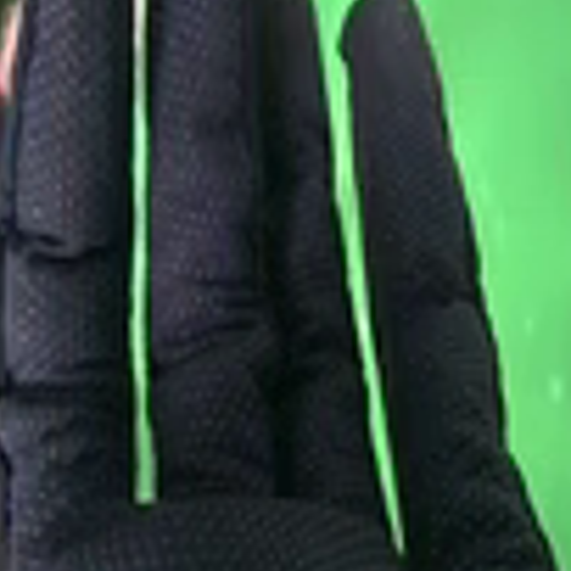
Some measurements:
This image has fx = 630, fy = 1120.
Say the depth of point column 557, row 450. (in centimetres) No need to be exact.

116 cm

does point column 254, row 411 sit closer to the lens than point column 327, row 30 does
Write 1 for yes and 0 for no.

1

What's the depth of point column 243, row 417 in this frame (centimetres)? No need to be exact.

8 cm

Guess how far point column 445, row 2 is from the lens. (in centimetres) No need to be exact.

113 cm

Taking depth into account, what's the distance between point column 254, row 411 and point column 327, row 30 (centimetres)? No need to be exact.

118 cm

